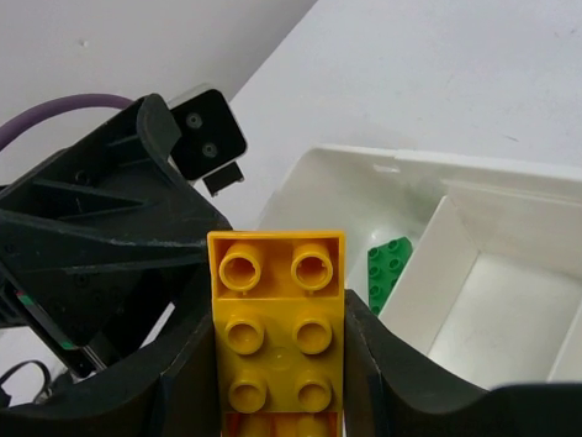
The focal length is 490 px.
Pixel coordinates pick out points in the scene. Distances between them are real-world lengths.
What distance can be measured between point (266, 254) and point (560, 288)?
0.22 metres

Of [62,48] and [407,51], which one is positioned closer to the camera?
[407,51]

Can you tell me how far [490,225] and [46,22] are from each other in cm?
55.5

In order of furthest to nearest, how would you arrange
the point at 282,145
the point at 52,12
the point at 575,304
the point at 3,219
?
1. the point at 52,12
2. the point at 282,145
3. the point at 575,304
4. the point at 3,219

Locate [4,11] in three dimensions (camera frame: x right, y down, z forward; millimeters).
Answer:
(-321, -231, 558)

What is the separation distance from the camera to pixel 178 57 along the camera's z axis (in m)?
0.67

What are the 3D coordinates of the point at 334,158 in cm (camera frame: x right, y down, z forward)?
(2.9, -3.9, 31.8)

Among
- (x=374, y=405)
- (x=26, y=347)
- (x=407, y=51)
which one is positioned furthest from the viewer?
(x=26, y=347)

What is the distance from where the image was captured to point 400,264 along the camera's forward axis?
32.2 cm

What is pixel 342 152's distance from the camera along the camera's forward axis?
1.010 feet

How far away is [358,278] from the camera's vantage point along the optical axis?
356 millimetres

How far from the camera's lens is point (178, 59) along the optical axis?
0.67 metres

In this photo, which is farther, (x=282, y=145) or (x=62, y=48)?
(x=62, y=48)

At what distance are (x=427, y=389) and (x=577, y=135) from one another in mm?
301

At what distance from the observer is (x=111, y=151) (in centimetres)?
19.7

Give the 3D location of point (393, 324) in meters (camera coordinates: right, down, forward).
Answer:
(0.055, 0.056, 0.257)

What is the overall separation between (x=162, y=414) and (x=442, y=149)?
0.34 metres

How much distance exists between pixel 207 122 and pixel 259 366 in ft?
0.59

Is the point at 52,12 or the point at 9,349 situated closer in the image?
the point at 52,12

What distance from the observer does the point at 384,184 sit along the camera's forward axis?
1.009ft

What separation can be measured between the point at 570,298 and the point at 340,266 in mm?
204

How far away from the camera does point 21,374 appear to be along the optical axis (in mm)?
595

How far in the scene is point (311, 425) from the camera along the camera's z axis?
0.383ft
